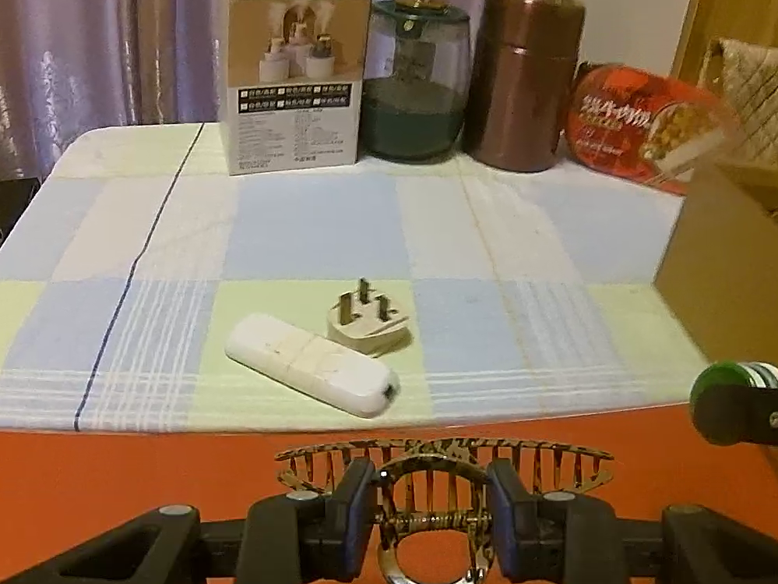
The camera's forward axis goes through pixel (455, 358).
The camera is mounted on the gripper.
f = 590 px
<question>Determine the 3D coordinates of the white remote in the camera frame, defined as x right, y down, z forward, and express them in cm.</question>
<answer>(-9.0, 1.6, 35.6)</answer>
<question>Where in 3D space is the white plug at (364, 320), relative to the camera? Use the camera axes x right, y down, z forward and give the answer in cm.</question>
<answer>(-4.7, -0.6, 38.5)</answer>
